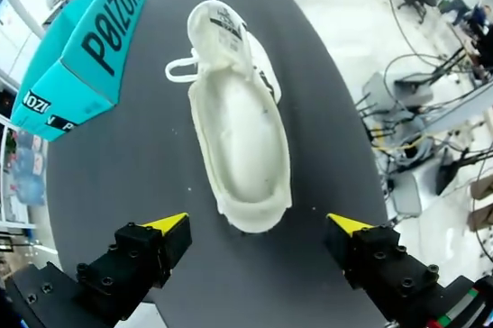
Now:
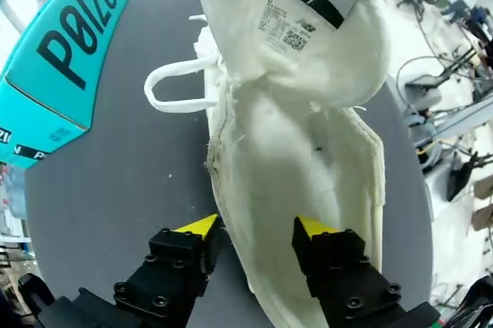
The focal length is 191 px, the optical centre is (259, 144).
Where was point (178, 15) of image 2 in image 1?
[184, 24]
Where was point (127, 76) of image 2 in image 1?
[146, 67]
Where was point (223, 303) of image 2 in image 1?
[199, 225]
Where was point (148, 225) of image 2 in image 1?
[155, 165]
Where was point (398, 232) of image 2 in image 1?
[343, 185]
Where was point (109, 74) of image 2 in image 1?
[131, 66]
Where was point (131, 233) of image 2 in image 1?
[141, 173]
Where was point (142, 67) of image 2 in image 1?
[157, 61]
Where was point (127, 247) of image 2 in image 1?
[137, 184]
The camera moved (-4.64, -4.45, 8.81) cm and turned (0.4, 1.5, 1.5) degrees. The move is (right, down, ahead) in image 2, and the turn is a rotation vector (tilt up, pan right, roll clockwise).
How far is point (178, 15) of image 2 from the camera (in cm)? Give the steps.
In image 1: (184, 24)
Lens distortion: too large to triangulate
Depth ≈ 23.2 cm
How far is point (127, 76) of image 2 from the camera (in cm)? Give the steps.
In image 1: (146, 67)
Lens distortion: too large to triangulate
Depth ≈ 20.1 cm
